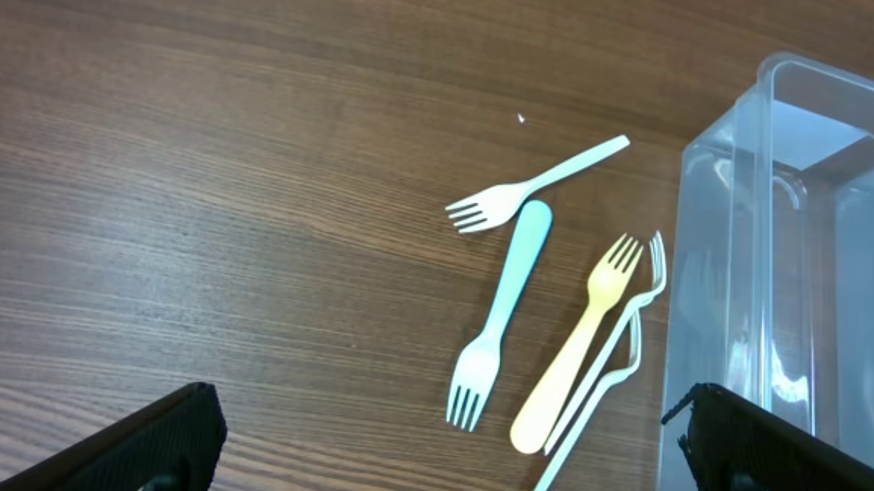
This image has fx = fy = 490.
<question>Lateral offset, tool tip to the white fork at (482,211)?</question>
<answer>right: 1.8 centimeters</answer>
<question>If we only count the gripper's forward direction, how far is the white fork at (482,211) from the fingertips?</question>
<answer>23.9 centimeters</answer>
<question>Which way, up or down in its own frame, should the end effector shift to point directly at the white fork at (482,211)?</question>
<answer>down</answer>
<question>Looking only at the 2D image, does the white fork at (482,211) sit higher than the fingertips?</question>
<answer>yes</answer>
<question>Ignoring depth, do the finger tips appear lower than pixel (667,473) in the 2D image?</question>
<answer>no</answer>
